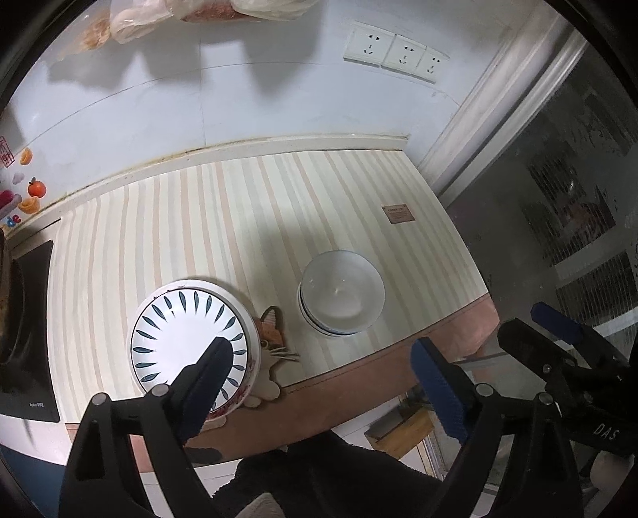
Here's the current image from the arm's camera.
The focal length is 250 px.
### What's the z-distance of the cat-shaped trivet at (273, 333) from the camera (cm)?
35.6 cm

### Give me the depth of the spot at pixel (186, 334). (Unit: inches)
12.2 in

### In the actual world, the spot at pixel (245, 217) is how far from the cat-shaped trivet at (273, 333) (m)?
0.216 m

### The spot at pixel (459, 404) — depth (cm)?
6.5 cm

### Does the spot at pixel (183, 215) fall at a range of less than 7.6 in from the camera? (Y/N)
N

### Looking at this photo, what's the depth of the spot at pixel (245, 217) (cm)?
42.3 cm

